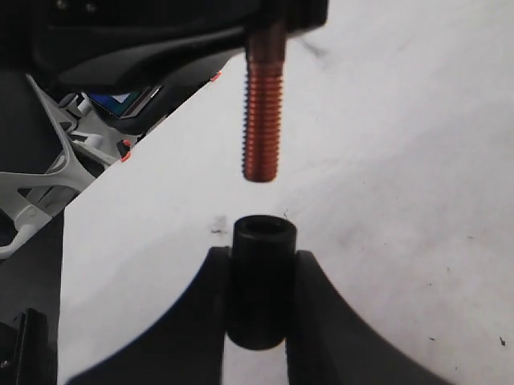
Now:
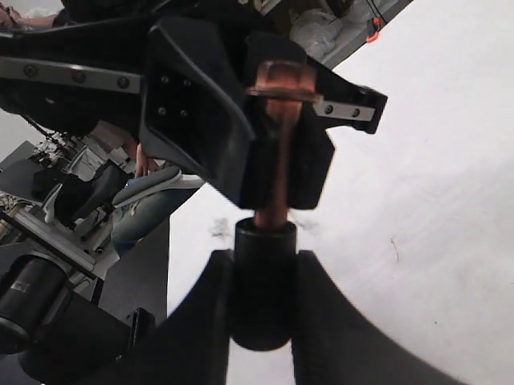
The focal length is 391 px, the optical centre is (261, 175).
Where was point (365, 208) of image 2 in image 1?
hidden
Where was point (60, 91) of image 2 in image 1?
moved
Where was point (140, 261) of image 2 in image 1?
[29, 260]
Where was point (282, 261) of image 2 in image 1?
on the gripper
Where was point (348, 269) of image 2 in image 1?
hidden
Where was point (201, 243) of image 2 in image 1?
[95, 232]
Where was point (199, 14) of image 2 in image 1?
out of view
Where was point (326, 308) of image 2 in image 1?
on the gripper
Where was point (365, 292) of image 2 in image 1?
hidden
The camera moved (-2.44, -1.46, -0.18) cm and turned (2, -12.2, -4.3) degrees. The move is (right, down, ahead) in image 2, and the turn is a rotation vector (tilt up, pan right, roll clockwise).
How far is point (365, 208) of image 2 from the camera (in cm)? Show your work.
Match in image 1: hidden, so can't triangulate
Depth ~ 38.1 cm
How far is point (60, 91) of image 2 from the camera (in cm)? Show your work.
Match in image 1: it moved, so can't triangulate
Depth ~ 14.6 cm
